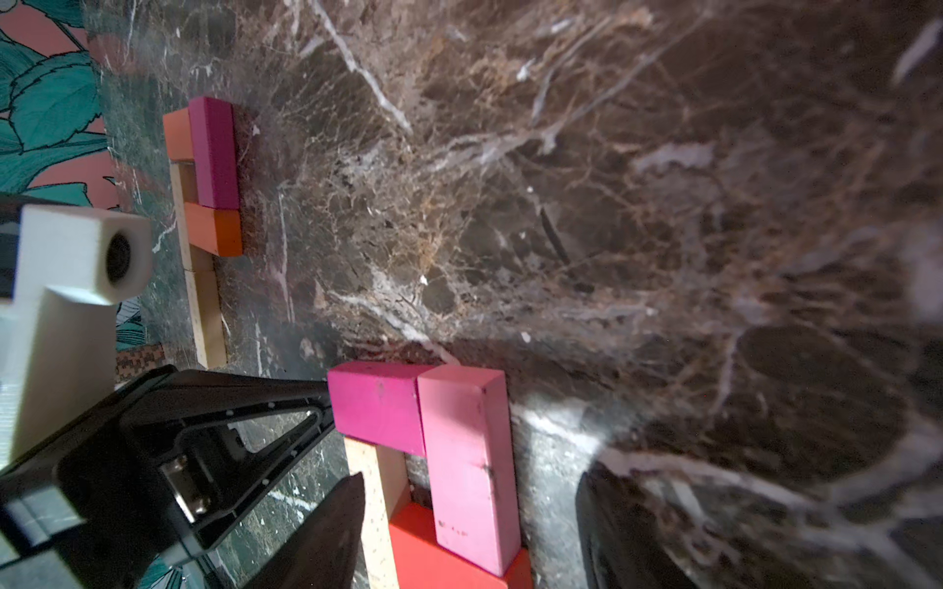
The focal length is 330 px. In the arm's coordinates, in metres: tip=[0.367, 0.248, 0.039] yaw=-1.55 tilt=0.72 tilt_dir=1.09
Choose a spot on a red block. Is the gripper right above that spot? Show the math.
Red block: pixel (430, 567)
Spot straight below the gripper: (488, 472)
Offset right in the picture: about -0.027 m
Offset up in the picture: about -0.049 m
Picture right, in the arm's axes = (cos(yaw), sin(yaw)) = (cos(-1.55), sin(-1.55)) = (0.021, -1.000)
Picture up, in the arm's axes = (-sin(yaw), cos(yaw)) = (1.000, 0.021)
Move = offset right * picture right + offset up * picture up = -0.027 * (0.021, -1.000) + (-0.049) * (1.000, 0.021) = (-0.050, 0.026) m
Target = tip + move = (0.367, 0.248) + (-0.050, 0.026) = (0.317, 0.274) m
Distance to move = sqrt((-0.050)^2 + 0.026^2) = 0.056 m
Lined up (within 0.02 m)? 0.056 >= 0.02, so no
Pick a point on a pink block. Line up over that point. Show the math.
Pink block: pixel (463, 395)
Spot straight below the gripper: (488, 472)
Offset right in the picture: about -0.010 m
Offset up in the picture: about 0.021 m
Picture right, in the arm's axes = (cos(yaw), sin(yaw)) = (cos(-1.55), sin(-1.55)) = (0.021, -1.000)
Picture up, in the arm's axes = (-sin(yaw), cos(yaw)) = (1.000, 0.021)
Move = offset right * picture right + offset up * picture up = -0.010 * (0.021, -1.000) + 0.021 * (1.000, 0.021) = (0.021, 0.010) m
Target = tip + move = (0.367, 0.248) + (0.021, 0.010) = (0.388, 0.258) m
Distance to move = sqrt(0.021^2 + 0.010^2) = 0.023 m
Lined up before moving (within 0.02 m)? 0.023 >= 0.02, so no
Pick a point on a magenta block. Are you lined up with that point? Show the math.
Magenta block: pixel (211, 113)
Spot straight below the gripper: (488, 472)
Offset right in the picture: about -0.198 m
Offset up in the picture: about 0.140 m
Picture right, in the arm's axes = (cos(yaw), sin(yaw)) = (cos(-1.55), sin(-1.55)) = (0.021, -1.000)
Picture up, in the arm's axes = (-sin(yaw), cos(yaw)) = (1.000, 0.021)
Move = offset right * picture right + offset up * picture up = -0.198 * (0.021, -1.000) + 0.140 * (1.000, 0.021) = (0.136, 0.201) m
Target = tip + move = (0.367, 0.248) + (0.136, 0.201) = (0.503, 0.449) m
Distance to move = sqrt(0.136^2 + 0.201^2) = 0.243 m
Lined up (within 0.02 m)? 0.243 >= 0.02, so no
